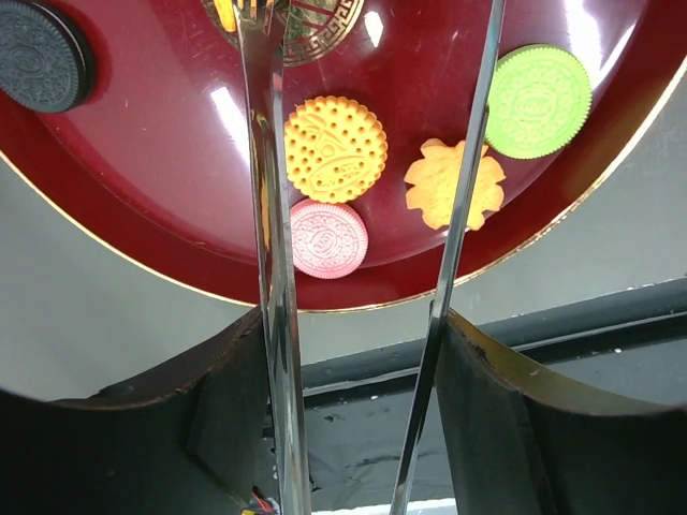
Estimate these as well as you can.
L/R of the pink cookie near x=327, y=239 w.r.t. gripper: Left.
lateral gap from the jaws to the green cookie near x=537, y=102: Right: 7.4 cm.
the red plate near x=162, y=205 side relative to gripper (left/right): Left.
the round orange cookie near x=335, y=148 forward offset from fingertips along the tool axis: 7.4 cm.
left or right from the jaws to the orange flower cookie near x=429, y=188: Right.
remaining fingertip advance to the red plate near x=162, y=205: 8.3 cm.
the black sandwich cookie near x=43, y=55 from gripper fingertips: 17.1 cm.
